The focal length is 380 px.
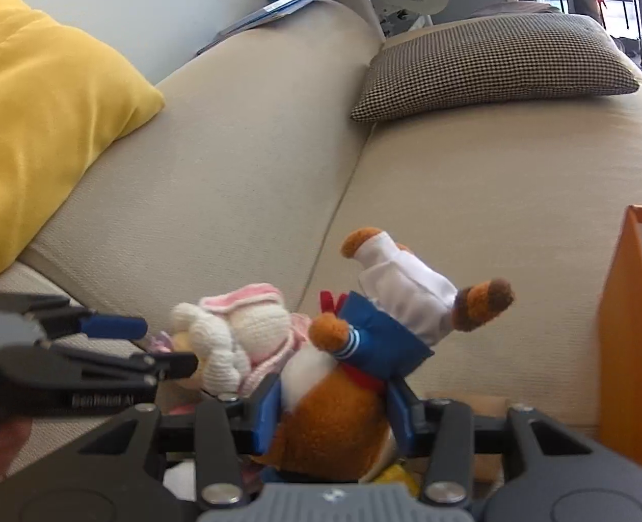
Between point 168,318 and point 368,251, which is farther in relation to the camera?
point 168,318

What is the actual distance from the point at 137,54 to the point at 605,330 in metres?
0.802

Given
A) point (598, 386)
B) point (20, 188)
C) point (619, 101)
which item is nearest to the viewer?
point (598, 386)

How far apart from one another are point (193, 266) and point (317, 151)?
286mm

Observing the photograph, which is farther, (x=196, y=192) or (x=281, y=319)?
(x=196, y=192)

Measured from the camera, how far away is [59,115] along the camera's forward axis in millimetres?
274

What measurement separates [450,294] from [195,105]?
43.5cm

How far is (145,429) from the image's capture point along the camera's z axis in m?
0.074

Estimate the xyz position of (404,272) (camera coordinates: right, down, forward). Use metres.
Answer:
(0.027, 0.004, 0.123)

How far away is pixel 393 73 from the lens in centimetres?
61.2

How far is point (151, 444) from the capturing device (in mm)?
69

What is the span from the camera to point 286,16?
667 millimetres

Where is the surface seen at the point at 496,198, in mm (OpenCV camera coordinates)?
(204, -77, 411)

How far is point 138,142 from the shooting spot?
1.239ft

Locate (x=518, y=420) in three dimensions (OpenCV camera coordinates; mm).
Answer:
(46, 36, 75)

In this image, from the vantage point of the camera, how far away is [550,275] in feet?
1.016

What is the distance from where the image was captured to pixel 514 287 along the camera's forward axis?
31.8 centimetres

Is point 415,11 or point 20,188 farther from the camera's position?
point 415,11

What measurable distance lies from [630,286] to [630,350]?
0.040 m

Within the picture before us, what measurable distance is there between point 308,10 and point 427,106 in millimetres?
385

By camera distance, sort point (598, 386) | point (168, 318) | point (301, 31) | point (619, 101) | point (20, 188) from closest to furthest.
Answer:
point (598, 386), point (20, 188), point (168, 318), point (619, 101), point (301, 31)

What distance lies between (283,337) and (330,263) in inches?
6.88

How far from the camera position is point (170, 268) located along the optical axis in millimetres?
358
